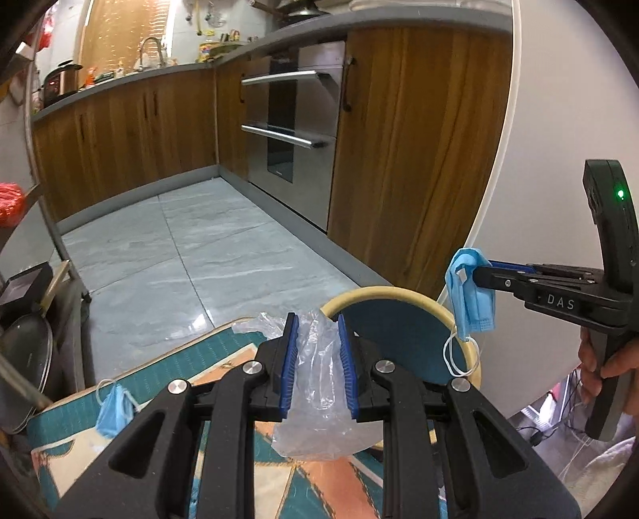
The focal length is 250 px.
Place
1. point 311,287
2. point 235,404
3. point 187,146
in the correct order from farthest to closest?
point 187,146 → point 311,287 → point 235,404

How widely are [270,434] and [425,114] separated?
1.927 ft

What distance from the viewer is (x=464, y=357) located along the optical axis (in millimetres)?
303

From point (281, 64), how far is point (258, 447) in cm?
98.9

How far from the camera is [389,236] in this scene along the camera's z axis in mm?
597

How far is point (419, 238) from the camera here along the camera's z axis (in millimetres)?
526

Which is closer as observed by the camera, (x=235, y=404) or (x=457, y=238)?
(x=235, y=404)

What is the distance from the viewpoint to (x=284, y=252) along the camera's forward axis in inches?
35.06

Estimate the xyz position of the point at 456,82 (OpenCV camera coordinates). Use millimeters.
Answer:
(259, -334, 308)

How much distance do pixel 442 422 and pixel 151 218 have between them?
135.8 cm

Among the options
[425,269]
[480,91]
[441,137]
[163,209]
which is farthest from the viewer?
[163,209]

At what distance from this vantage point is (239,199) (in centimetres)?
122.5

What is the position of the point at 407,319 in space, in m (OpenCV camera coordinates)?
(0.158, 0.100, 0.402)

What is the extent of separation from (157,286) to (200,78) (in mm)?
1203

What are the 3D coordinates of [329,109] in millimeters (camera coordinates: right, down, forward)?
(36, -417, 582)

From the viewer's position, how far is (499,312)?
12.42 inches

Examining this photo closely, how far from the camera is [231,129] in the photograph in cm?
110.3

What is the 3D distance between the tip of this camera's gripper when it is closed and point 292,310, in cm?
57.1

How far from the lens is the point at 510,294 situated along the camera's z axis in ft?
0.957

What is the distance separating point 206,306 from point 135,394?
1.452 feet

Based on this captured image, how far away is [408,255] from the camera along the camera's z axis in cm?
56.9

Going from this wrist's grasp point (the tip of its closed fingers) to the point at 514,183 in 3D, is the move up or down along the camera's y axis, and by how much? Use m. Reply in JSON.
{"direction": "up", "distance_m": 0.140}

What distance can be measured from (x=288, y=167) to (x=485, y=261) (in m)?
0.783

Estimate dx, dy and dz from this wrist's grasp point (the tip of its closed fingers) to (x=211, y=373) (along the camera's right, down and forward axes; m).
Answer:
(-0.139, 0.113, 0.152)

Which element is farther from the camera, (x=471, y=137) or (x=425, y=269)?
(x=425, y=269)

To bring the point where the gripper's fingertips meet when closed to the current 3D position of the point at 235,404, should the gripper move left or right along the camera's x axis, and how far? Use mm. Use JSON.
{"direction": "left", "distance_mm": 23}

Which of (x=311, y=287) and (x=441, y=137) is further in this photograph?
(x=311, y=287)
